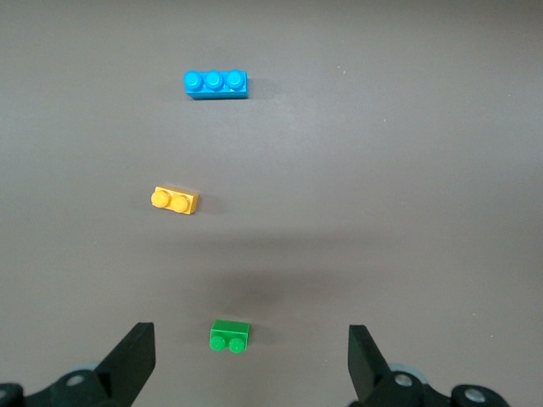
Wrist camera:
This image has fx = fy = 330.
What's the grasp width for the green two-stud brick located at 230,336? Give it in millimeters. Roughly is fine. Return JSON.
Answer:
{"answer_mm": 65}
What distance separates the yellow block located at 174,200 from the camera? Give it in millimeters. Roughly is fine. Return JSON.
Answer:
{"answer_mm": 514}
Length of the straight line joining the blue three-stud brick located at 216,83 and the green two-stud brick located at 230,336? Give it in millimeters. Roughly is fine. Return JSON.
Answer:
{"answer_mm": 404}
